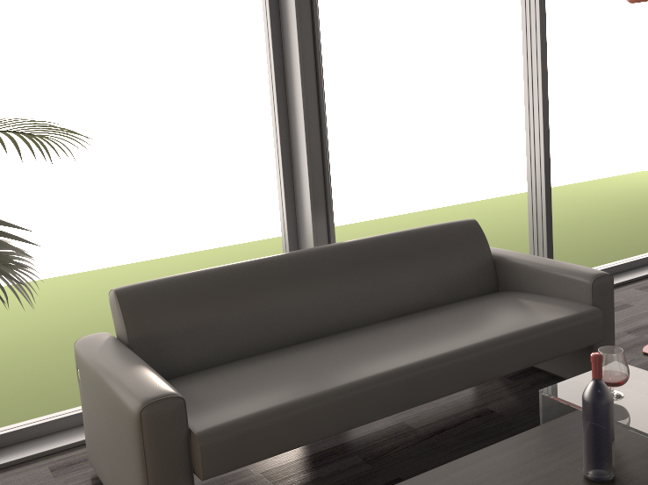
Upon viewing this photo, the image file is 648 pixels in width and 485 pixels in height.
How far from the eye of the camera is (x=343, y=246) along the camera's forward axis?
11.3 ft

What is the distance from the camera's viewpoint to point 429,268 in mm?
3584

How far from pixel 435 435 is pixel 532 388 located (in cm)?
62

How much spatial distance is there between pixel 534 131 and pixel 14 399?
3.21 m

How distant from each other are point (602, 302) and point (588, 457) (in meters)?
1.23

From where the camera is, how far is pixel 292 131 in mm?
3784

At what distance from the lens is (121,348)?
9.26ft

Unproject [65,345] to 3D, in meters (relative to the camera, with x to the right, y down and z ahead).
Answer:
(-1.52, 0.60, 4.73)

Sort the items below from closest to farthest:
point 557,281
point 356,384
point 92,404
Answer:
point 356,384 < point 92,404 < point 557,281

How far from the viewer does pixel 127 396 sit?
95.9 inches

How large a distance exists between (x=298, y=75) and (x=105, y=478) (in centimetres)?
191

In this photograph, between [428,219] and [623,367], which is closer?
[623,367]

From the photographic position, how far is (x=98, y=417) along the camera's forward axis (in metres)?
2.77

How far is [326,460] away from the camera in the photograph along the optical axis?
3.03 m

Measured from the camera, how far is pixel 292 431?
2.53 m

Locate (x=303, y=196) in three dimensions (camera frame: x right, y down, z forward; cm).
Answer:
(-10, -23, 380)

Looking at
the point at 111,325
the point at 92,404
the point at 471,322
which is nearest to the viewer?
the point at 92,404

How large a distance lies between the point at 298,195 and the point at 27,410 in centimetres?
162

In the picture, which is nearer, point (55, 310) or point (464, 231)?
point (464, 231)

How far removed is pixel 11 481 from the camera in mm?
3109

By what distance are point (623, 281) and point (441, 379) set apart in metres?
2.68

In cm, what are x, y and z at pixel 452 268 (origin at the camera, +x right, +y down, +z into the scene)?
(61, 12, 364)

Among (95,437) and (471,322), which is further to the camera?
(471,322)
